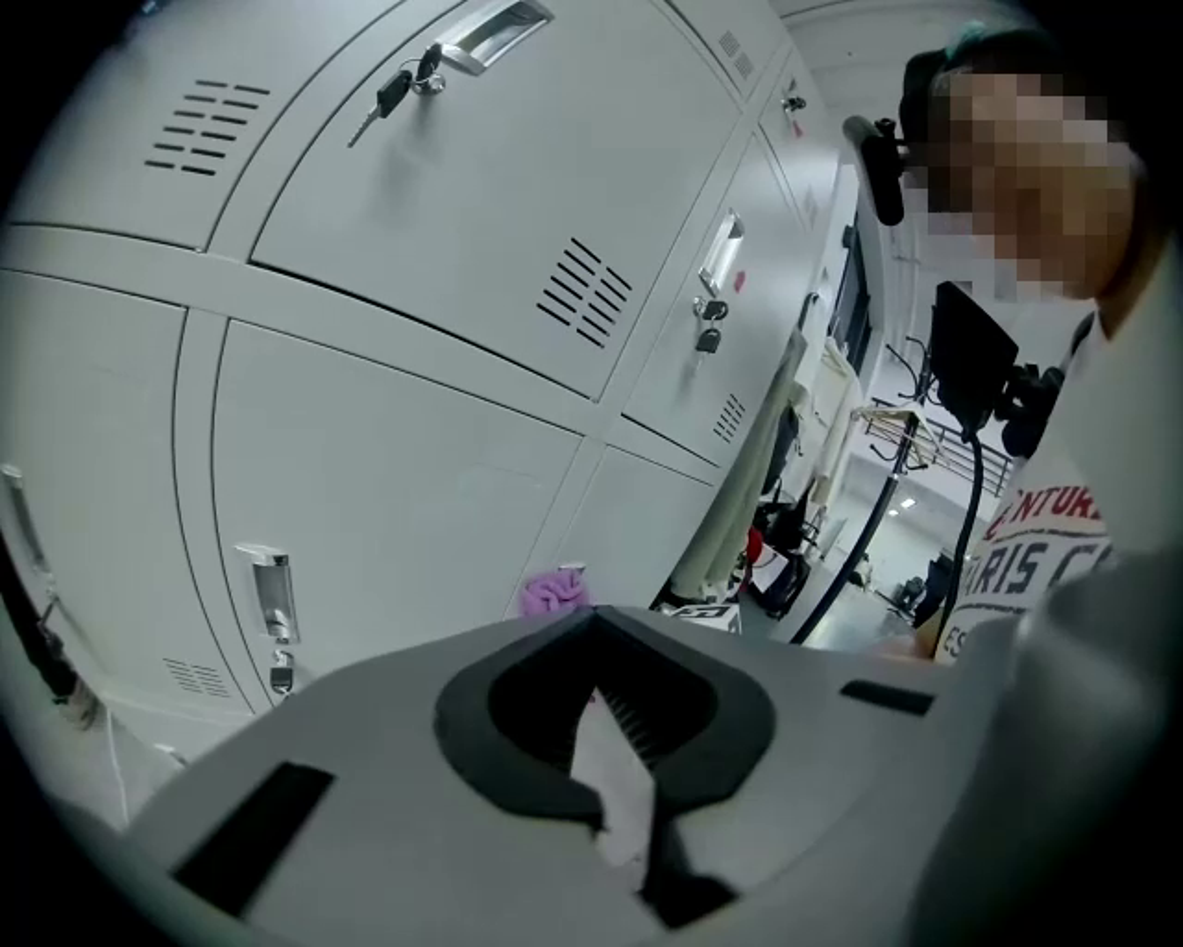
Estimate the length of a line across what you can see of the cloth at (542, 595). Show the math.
Real size ≈ 7.0 cm
Edge pixels: (519, 601), (584, 585)
Size in pixels = √((584 - 519)² + (601 - 585)²) = 67 px
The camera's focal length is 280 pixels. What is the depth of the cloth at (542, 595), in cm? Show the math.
Depth = focal length · real size / size in pixels = 280 · 7.0 / 67 = 29.3 cm
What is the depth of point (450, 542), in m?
0.21
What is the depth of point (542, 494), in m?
0.25
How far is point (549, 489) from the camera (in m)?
0.25
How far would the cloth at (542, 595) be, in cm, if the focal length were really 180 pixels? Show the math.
Depth = focal length · real size / size in pixels = 180 · 7.0 / 67 = 18.8 cm
